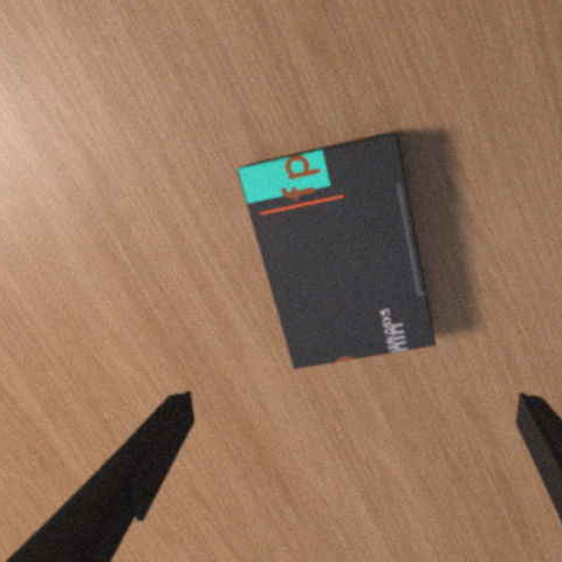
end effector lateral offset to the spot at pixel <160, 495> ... 11 cm to the left
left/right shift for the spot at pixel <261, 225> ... 4 cm to the left
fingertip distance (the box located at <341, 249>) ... 11 cm
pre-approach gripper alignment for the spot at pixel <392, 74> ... 1 cm to the right, then 7 cm up
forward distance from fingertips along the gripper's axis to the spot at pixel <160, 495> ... 13 cm
